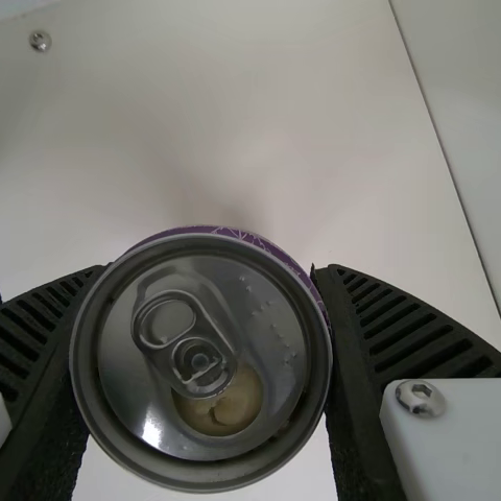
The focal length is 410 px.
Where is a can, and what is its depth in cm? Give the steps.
Pixel: (200, 349)
Endpoints: (70, 359), (331, 359)
Size in pixels = 331 − 70 = 261 px
Physical size ≈ 5.4 cm
Distance from the camera = focal length × physical size / size in pixels = 410 × 5.4 / 261 = 8.5 cm
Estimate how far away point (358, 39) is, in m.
0.261
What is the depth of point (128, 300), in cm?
8.5
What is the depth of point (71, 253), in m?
0.253
